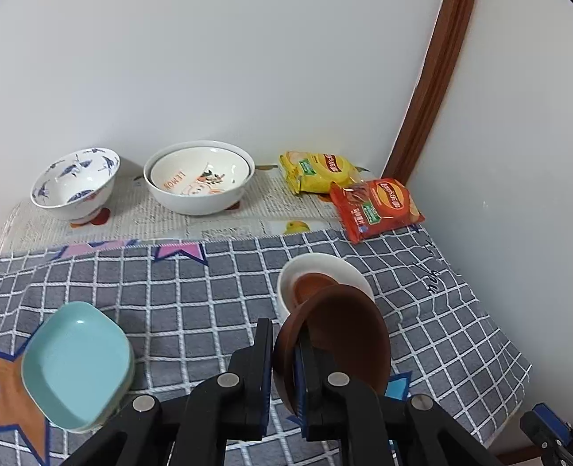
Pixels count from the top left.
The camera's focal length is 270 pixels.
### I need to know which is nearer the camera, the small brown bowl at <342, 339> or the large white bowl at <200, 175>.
I'd say the small brown bowl.

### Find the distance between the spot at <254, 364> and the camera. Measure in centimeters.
That's 8.3 cm.

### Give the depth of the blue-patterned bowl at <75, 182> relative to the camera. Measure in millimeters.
416 mm, roughly.

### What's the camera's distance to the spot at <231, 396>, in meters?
It's 0.067 m away.

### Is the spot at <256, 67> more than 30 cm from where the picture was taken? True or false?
true

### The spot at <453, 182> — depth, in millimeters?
Its depth is about 584 mm.

